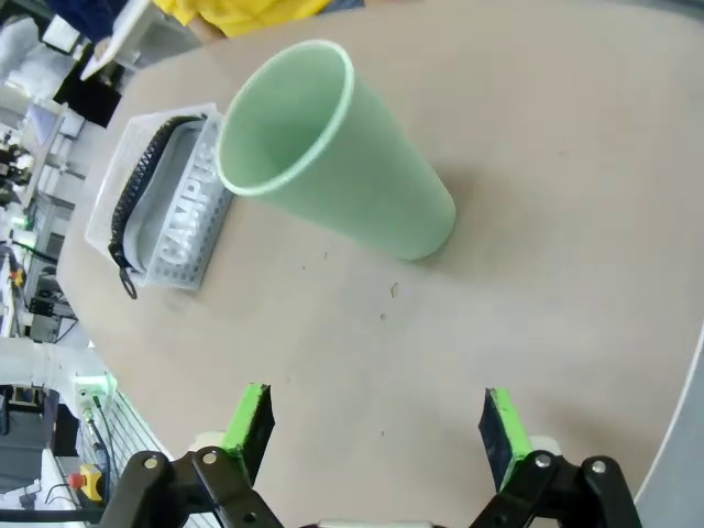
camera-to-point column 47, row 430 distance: 70 inches
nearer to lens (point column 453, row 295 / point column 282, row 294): Point column 453, row 295
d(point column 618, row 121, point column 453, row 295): 7 inches
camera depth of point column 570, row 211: 9 inches
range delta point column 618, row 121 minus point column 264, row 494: -4 inches
